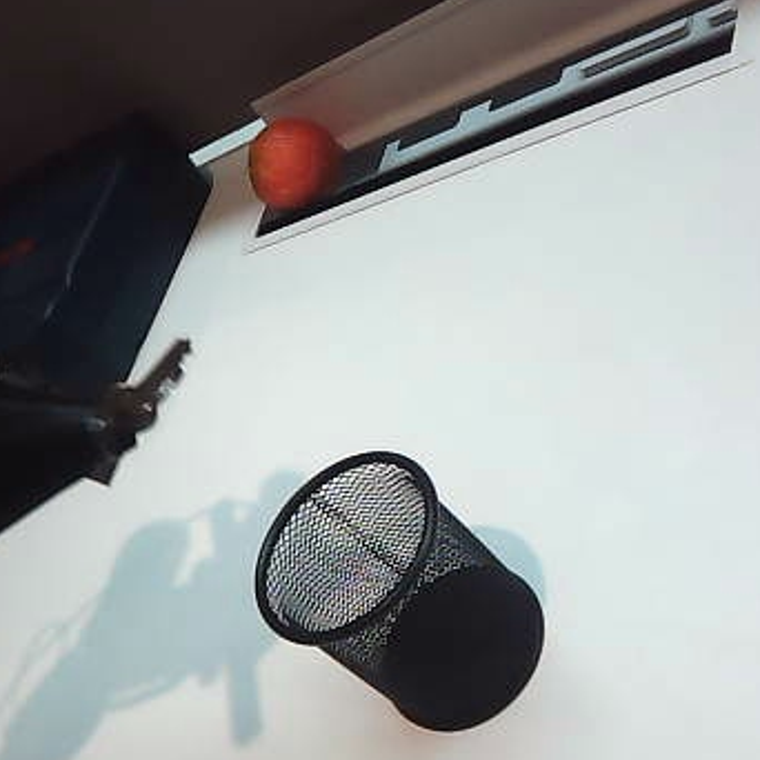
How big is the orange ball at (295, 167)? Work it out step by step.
Physical span ≈ 6.7 cm
Edges: (295, 118), (295, 207)
Span in pixels = 207 - 118 = 89 px
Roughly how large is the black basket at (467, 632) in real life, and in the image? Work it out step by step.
Physical span ≈ 12.8 cm
Edges: (294, 496), (503, 705)
Span in pixels = sqrt((503 - 294)^2 + (705 - 496)^2) = 296 px
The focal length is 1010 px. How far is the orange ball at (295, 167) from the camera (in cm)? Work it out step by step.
Distance from the camera = focal length * physical span / span in pixels = 1010 * 6.7 / 89 = 76.0 cm
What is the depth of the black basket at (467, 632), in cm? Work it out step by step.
Distance from the camera = focal length * physical span / span in pixels = 1010 * 12.8 / 296 = 43.7 cm
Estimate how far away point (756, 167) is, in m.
0.505
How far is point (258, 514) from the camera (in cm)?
63.1
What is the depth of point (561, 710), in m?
0.422
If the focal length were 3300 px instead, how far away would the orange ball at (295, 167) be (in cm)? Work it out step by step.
Distance from the camera = focal length * physical span / span in pixels = 3300 * 6.7 / 89 = 248.4 cm
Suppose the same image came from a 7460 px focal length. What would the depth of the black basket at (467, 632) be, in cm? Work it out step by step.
Distance from the camera = focal length * physical span / span in pixels = 7460 * 12.8 / 296 = 322.6 cm
